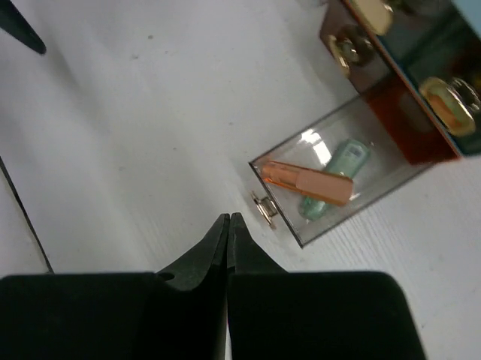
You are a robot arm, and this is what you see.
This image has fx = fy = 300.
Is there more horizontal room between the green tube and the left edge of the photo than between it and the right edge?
Yes.
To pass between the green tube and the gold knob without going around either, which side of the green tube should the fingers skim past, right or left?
Left.
